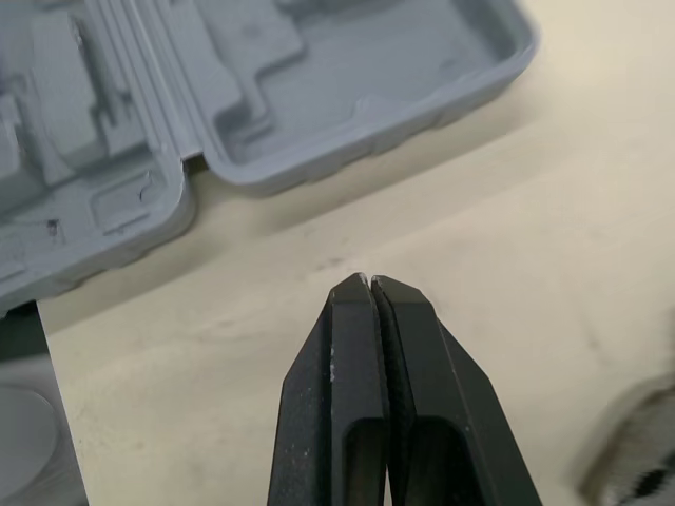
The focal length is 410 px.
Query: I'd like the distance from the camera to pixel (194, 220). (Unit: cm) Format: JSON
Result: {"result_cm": 15.0}
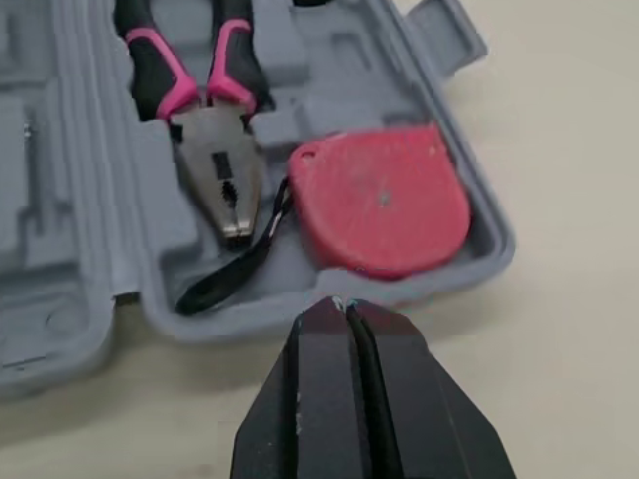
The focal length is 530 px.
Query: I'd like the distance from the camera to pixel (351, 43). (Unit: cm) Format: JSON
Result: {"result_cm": 23.4}
